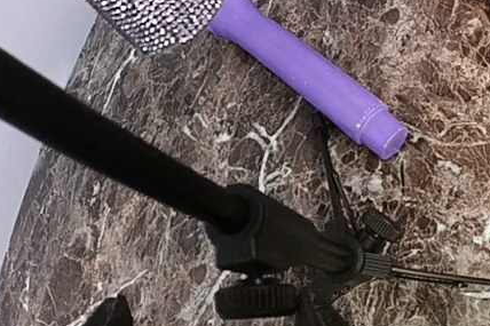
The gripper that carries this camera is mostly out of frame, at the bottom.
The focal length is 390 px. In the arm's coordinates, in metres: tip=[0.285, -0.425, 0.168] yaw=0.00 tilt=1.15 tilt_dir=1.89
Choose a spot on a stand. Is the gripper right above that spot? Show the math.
Stand: pixel (260, 236)
Spot straight below the gripper: (218, 313)
Error right in the image ~ 0.017 m
Error up in the image ~ 0.018 m
Image right, in the arm's axes = (cos(yaw), sin(yaw)) = (cos(0.00), sin(0.00)) = (1.000, 0.000)
Image up, in the arm's axes = (-sin(yaw), cos(yaw)) = (0.000, 1.000)
Move = error right * image right + error up * image up = 0.017 * (1.000, 0.000) + 0.018 * (0.000, 1.000) = (0.017, 0.018) m
Target = tip + move = (0.285, -0.425) + (0.017, 0.018) = (0.302, -0.407) m
Length of the move = sqrt(0.017**2 + 0.018**2) = 0.025 m
Lined up (within 0.02 m)? 0.025 >= 0.02, so no
